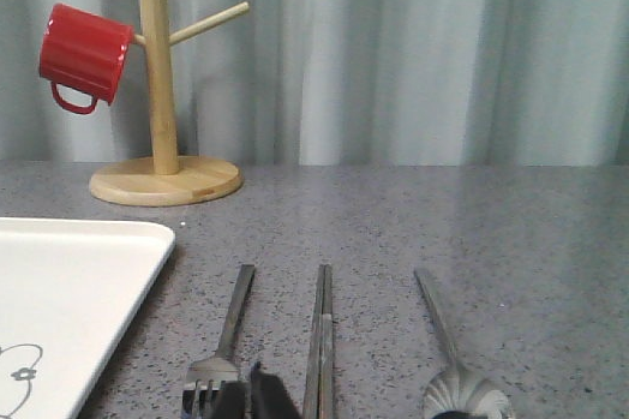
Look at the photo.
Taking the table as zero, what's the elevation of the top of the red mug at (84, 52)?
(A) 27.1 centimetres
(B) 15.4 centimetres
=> B
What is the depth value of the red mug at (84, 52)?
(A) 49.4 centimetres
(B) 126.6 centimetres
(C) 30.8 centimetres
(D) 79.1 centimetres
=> A
